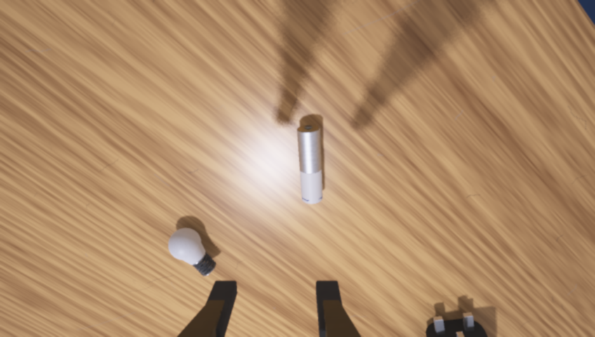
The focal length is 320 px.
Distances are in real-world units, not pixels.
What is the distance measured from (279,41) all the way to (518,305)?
271mm

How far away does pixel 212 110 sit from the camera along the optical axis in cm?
20.1

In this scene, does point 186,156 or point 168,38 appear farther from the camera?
point 186,156

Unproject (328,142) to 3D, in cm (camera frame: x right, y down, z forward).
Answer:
(2.0, -1.6, 20.5)

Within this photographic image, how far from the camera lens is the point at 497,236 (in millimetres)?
227

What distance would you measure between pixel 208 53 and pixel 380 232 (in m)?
0.167

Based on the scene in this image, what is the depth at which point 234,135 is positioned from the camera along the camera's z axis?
208 millimetres

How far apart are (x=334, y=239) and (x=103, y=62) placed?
0.192m

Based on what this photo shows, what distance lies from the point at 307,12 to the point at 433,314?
0.821ft

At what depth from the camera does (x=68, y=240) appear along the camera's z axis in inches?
10.19

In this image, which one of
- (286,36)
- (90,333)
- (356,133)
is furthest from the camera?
(90,333)

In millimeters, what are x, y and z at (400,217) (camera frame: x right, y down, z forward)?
(73, 35, 226)

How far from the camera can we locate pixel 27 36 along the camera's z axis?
19.0 centimetres

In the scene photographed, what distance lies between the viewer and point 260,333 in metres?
0.292

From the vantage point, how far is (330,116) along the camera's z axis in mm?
198

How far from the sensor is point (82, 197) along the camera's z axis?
9.40 inches

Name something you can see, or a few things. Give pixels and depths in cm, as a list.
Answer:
- battery (310, 163): 19.7 cm
- bulb (191, 250): 22.8 cm

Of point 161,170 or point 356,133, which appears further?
point 161,170
